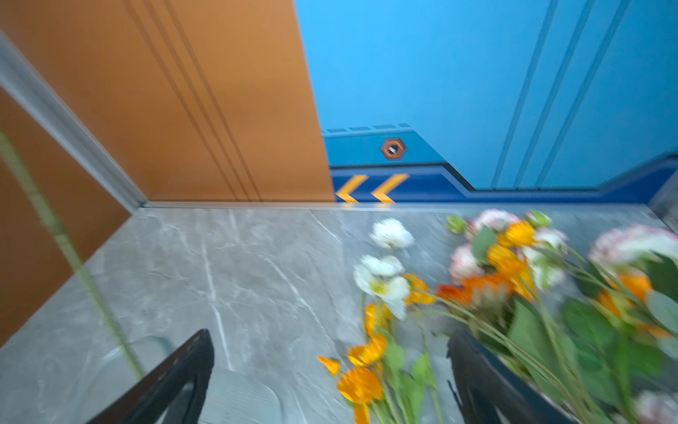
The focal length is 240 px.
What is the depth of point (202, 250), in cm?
50.2
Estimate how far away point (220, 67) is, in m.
0.418
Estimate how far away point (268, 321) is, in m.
0.374
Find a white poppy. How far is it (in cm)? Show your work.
Pixel: (389, 234)
Edges: (378, 222), (401, 247)
Size in pixels = √((401 − 378)² + (247 − 222)²) = 34 px
Real size ≈ 5.4 cm
Depth = focal length × real size ÷ size in pixels = 240 × 5.4 ÷ 34 = 38.1 cm
